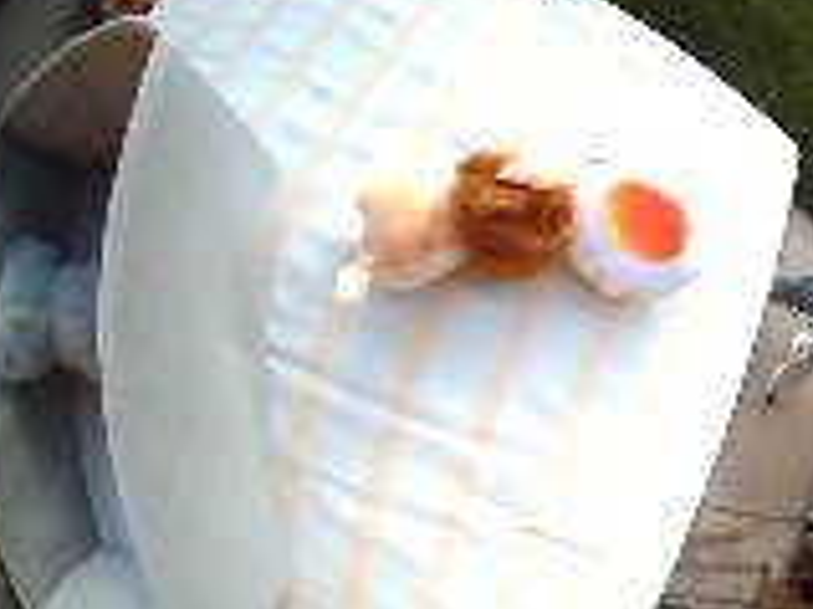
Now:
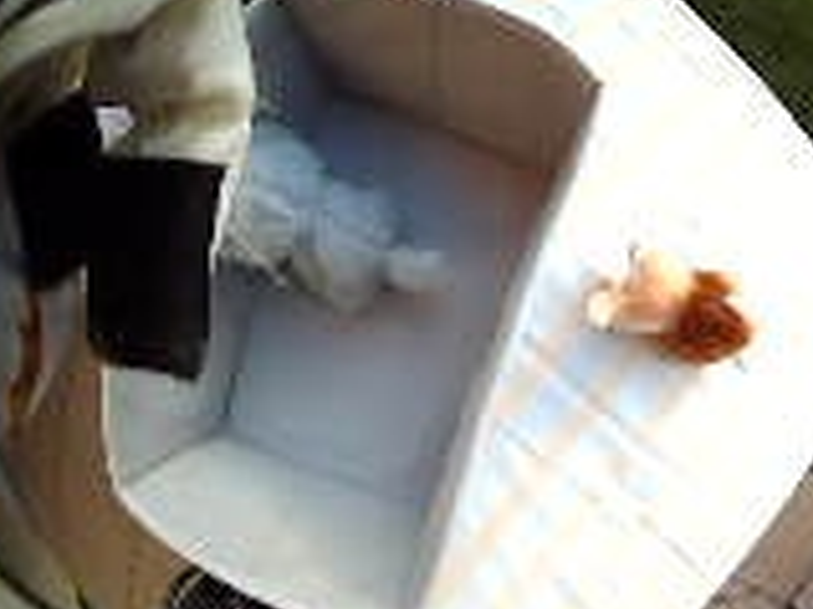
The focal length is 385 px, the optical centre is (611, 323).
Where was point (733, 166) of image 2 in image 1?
[502, 58]
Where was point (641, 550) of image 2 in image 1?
[541, 562]
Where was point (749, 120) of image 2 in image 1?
[514, 2]
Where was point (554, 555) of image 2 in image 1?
[436, 595]
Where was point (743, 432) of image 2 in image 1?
[622, 383]
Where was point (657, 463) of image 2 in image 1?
[512, 457]
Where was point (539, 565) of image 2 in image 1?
out of view
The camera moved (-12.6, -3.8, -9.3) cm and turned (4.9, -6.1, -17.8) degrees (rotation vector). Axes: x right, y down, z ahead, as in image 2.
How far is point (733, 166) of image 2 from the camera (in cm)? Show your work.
In image 1: (502, 58)
Lens distortion: too large to triangulate
Depth ≈ 38.9 cm
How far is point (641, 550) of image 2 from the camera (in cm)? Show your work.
In image 1: (541, 562)
Lens distortion: too large to triangulate
Depth ≈ 38.0 cm
